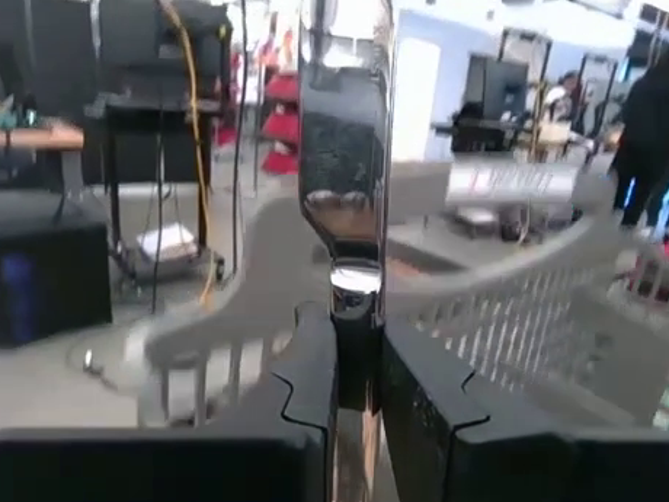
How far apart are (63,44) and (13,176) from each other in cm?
68.8

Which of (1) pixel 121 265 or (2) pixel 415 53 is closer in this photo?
(1) pixel 121 265

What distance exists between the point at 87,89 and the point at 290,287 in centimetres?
262.7

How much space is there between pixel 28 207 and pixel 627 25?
524.2 centimetres

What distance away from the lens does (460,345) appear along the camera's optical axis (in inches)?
8.34

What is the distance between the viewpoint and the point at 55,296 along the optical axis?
1.917 m

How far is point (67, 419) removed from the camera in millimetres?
1511

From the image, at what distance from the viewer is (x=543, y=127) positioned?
3.884 meters

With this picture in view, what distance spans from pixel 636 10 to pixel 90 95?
4839 millimetres

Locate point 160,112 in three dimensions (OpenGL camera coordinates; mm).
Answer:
(-838, 666, -2247)

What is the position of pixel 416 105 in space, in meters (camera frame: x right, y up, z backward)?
(0.873, 1.553, -5.076)

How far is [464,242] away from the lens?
3.611 meters

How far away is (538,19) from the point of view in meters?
4.606

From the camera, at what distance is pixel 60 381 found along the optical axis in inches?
66.51

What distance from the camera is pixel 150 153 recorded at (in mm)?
2747

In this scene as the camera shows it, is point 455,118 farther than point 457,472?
Yes

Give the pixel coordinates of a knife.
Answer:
(345, 121)

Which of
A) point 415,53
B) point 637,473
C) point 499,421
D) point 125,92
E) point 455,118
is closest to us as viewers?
point 637,473
